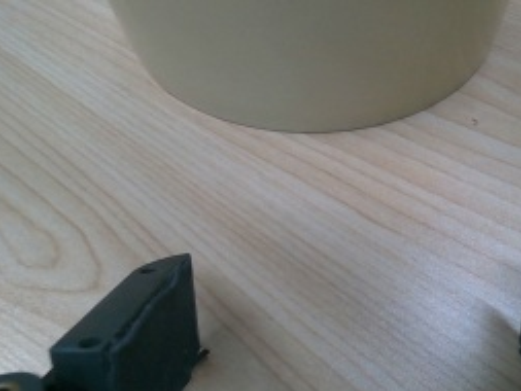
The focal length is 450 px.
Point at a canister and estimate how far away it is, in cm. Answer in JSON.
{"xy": [309, 52], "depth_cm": 11.0}
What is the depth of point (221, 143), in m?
0.134
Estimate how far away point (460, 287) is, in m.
0.112
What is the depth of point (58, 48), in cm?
15.5
